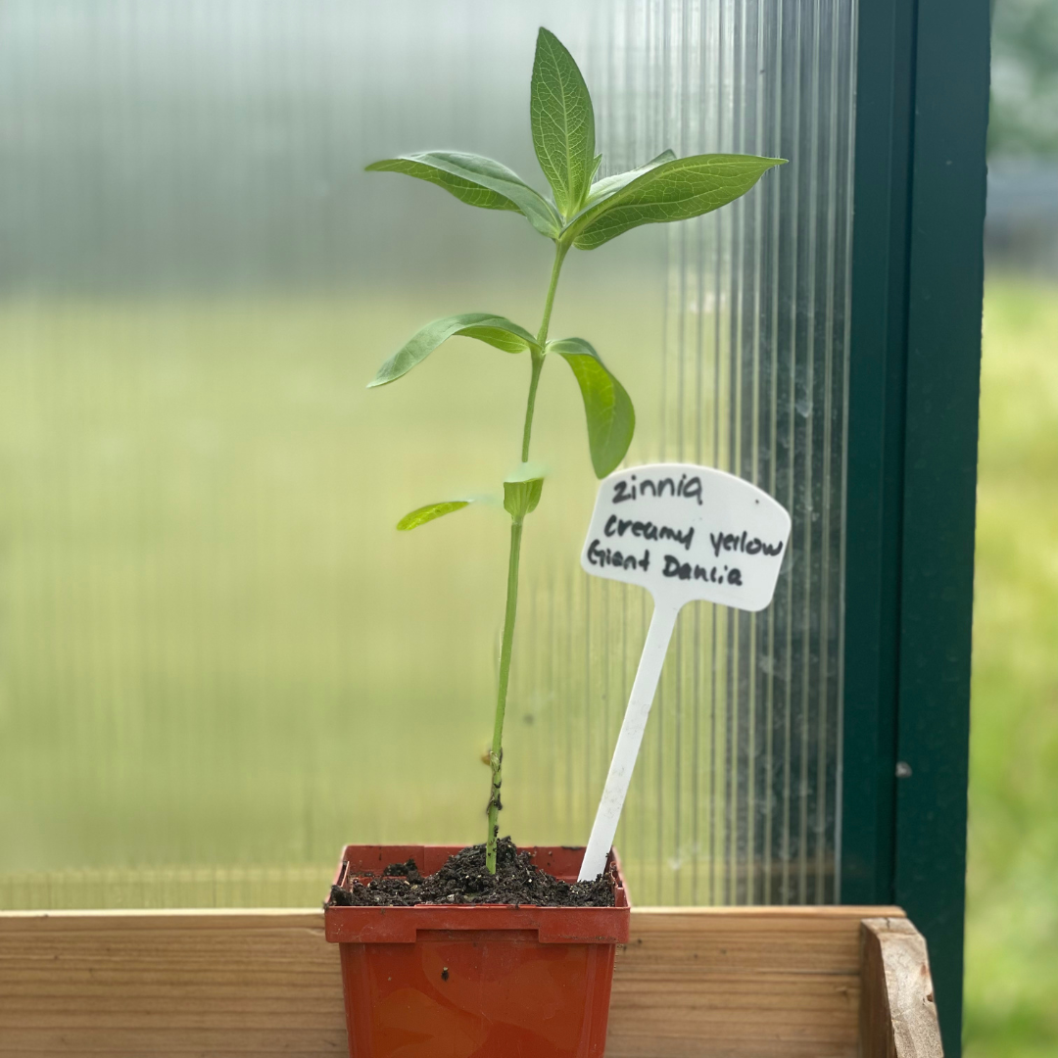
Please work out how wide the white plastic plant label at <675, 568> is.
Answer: around 0.049 m
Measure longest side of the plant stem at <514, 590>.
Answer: around 0.161 m
